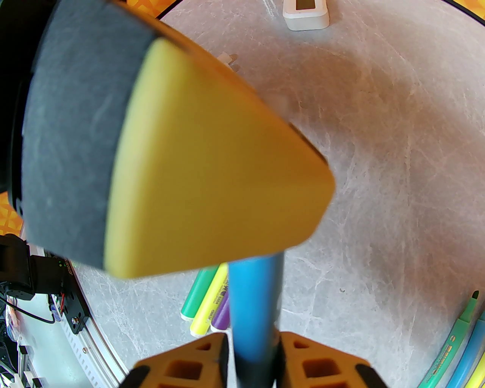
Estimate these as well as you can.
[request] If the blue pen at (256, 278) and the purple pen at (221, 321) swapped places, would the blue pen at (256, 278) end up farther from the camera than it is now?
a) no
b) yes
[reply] b
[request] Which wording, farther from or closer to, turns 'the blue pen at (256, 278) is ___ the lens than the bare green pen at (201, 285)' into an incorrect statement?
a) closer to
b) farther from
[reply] b
